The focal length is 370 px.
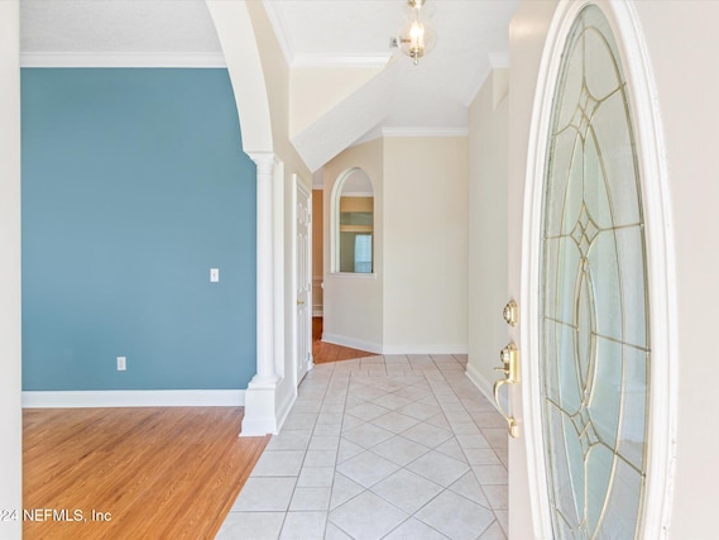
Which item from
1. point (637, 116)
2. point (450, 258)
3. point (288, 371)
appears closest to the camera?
point (637, 116)

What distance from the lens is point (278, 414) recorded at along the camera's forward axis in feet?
8.93

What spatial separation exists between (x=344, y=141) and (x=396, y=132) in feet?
3.73

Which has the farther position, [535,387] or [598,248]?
[535,387]

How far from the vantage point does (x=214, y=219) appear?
3.15 metres

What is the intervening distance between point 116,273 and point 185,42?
194 cm

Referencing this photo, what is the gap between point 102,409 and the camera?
3117mm

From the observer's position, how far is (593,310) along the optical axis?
73 cm

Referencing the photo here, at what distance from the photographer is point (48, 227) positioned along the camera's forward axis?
10.3 feet

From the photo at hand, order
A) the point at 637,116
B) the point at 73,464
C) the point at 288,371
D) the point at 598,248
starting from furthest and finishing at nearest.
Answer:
the point at 288,371, the point at 73,464, the point at 598,248, the point at 637,116

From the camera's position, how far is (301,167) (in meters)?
3.58

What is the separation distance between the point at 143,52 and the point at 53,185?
132cm

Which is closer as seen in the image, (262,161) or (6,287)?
(6,287)

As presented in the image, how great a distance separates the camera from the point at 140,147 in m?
3.15

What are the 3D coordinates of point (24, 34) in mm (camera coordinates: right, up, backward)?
(-2515, 1770, -2884)

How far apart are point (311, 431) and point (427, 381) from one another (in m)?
1.48

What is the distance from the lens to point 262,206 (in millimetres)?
2710

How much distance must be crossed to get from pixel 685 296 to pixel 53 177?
160 inches

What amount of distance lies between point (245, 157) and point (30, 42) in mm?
1808

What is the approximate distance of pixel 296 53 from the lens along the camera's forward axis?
305cm

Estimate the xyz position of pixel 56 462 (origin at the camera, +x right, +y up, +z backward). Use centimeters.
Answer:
(-185, -117, -233)

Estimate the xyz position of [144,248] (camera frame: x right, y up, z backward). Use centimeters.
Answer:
(-180, 18, -317)

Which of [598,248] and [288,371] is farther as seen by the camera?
[288,371]
